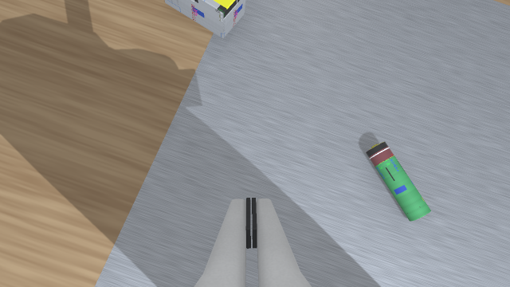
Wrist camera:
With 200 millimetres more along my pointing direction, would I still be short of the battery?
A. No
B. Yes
A
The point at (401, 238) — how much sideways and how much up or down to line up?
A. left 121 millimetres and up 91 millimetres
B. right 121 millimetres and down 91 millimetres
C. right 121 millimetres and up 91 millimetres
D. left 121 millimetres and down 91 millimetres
B
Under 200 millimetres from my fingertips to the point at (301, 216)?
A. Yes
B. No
A
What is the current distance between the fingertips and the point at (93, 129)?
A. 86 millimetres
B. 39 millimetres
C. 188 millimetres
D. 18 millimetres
C
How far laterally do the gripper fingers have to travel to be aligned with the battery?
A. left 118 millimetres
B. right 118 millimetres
B
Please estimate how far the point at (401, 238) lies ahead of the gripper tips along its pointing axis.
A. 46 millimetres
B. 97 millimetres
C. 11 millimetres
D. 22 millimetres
B
